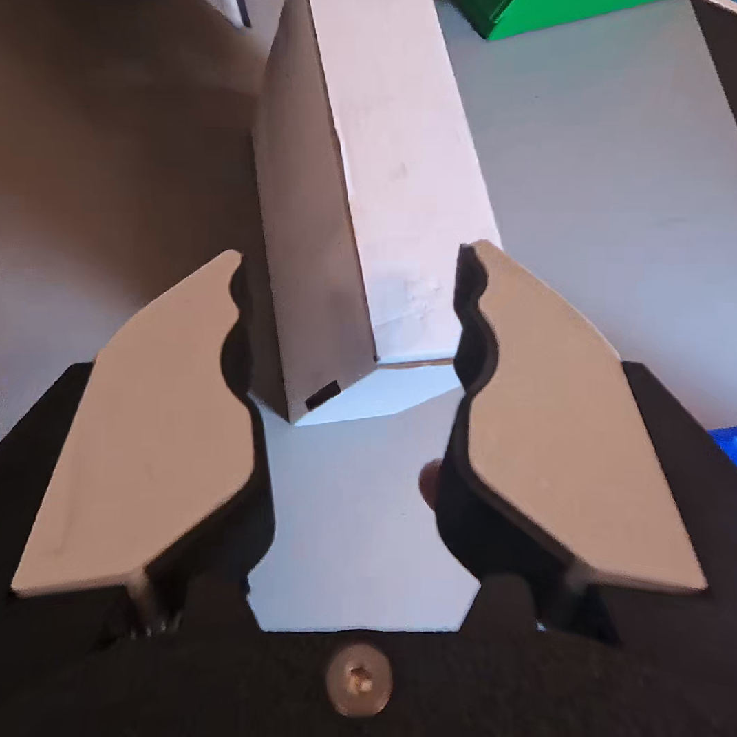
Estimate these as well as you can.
Question: Which one is more in the foreground, the spot at pixel column 71, row 470 or the spot at pixel column 126, row 91?
Options: the spot at pixel column 71, row 470 | the spot at pixel column 126, row 91
Answer: the spot at pixel column 71, row 470

Question: Given the spot at pixel column 652, row 195 and the spot at pixel column 267, row 665, return the one farther from the camera.
Options: the spot at pixel column 267, row 665 | the spot at pixel column 652, row 195
Answer: the spot at pixel column 652, row 195

Question: Depth to the spot at pixel column 155, row 688, please.
Options: 0.108 m | 0.013 m | 0.053 m | 0.026 m
Answer: 0.053 m

Question: Along the viewing direction, how far away is the spot at pixel column 296, row 261?
Options: 0.211 m | 0.572 m | 0.347 m
Answer: 0.211 m

Question: what is distance of the spot at pixel column 1, row 579 to the camera
Options: 0.065 m | 0.117 m
Answer: 0.065 m

Question: What's the spatial distance between the spot at pixel column 155, row 688 and the spot at pixel column 1, row 579?
Options: 0.043 m | 0.025 m
Answer: 0.025 m

Question: If I drew a straight line from the spot at pixel column 126, row 91 to the spot at pixel column 296, row 261, how long would it be?
Options: 0.137 m | 0.353 m | 0.220 m | 0.086 m
Answer: 0.137 m

